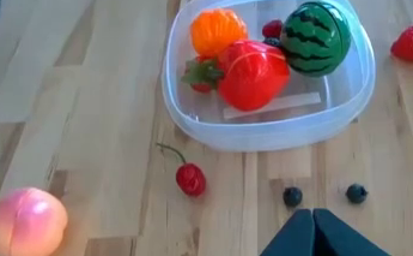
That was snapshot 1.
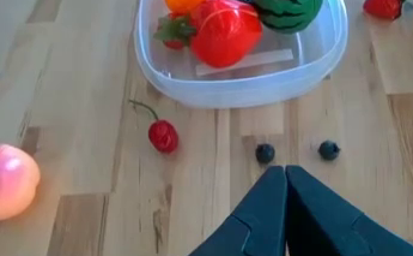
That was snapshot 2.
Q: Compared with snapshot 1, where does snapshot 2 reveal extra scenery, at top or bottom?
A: Bottom.
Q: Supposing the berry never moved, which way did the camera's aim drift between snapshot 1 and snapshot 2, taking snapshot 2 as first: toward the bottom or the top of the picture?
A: The top.
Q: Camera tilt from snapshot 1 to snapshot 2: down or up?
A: Down.
